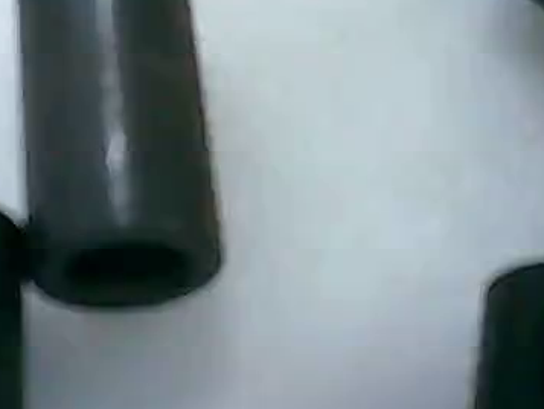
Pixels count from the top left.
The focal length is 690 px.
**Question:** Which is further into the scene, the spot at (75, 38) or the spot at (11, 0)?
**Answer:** the spot at (11, 0)

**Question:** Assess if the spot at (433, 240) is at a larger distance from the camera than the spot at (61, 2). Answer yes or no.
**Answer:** yes

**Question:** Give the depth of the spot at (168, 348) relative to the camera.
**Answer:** 7.9 inches

